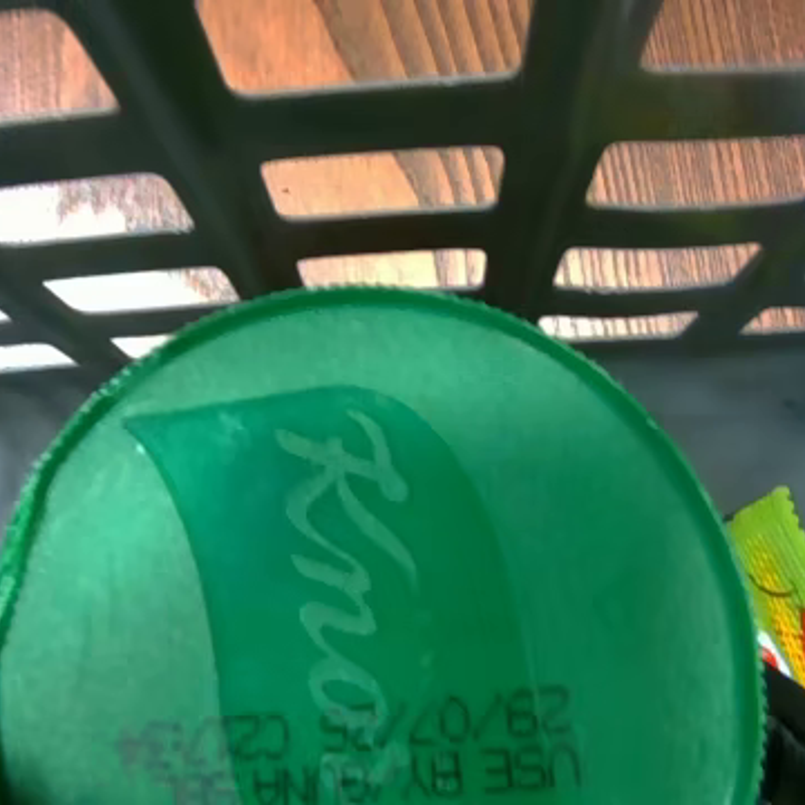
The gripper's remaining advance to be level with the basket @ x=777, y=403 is 0.055m.
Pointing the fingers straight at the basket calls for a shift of 0.078m right and 0.011m up.
